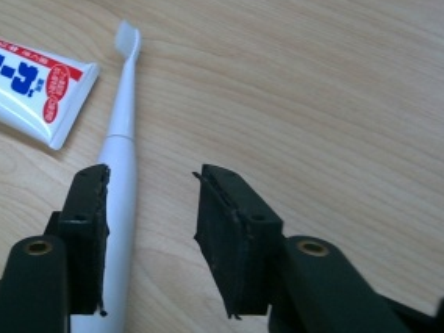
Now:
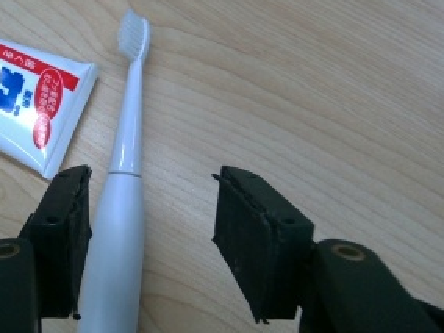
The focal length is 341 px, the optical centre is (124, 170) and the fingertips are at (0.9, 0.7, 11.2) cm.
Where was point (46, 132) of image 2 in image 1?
[54, 110]
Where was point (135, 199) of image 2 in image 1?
[129, 159]
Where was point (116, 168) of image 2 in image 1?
[112, 132]
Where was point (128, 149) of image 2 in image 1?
[124, 118]
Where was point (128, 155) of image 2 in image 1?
[124, 123]
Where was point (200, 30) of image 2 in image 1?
[183, 41]
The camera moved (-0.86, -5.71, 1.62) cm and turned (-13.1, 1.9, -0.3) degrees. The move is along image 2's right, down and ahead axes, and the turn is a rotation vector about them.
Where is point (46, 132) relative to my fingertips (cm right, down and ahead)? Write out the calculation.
Same point in image 1: (54, 110)
Lens distortion: small
Corrected for the turn = (54, 110) rotated by (13.1, -1.9, 0.3) degrees = (37, 23)
Parallax in y = 23 - 132 = -109 px
Pixels from centre = 23 - 170 = -147 px
Depth = (focal length * move down - pixels from centre * move ahead) / parallax = (341 * (-5.71) - (-147) * 1.62) / (-109) = (-1947.11 - (-238.14)) / (-109) = -1708.97 / (-109) = 15.7 cm
Right of the camera = (x - centre x) * depth / focal length = (46 - 124) * 15.7 / 341 = -3.6 cm
Down from the camera = (y - centre y) * depth / focal length = (132 - 170) * 15.7 / 341 = -1.7 cm
From the fingertips = (right, down, depth) - fingertips = (-3.6, -1.7, 15.7) - (0.9, 0.7, 11.2) = (-4.5, -2.4, 4.5) cm
Is that point where the fingertips would close? no
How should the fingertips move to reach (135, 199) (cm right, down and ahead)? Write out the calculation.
Same point in image 1: (129, 159)
Lens distortion: small
Corrected for the turn = (129, 159) rotated by (13.1, -1.9, 0.3) degrees = (118, 79)
Parallax in y = 79 - 199 = -120 px
Pixels from centre = 79 - 170 = -91 px
Depth = (focal length * move down - pixels from centre * move ahead) / parallax = (341 * (-5.71) - (-91) * 1.62) / (-120) = (-1947.11 - (-147.42)) / (-120) = -1799.69 / (-120) = 15.0 cm
Right of the camera = (x - centre x) * depth / focal length = (135 - 124) * 15.0 / 341 = 0.5 cm
Down from the camera = (y - centre y) * depth / focal length = (199 - 170) * 15.0 / 341 = 1.3 cm
From the fingertips = (right, down, depth) - fingertips = (0.5, 1.3, 15.0) - (0.9, 0.7, 11.2) = (-0.4, 0.6, 3.8) cm
Is that point where the fingertips would close? no
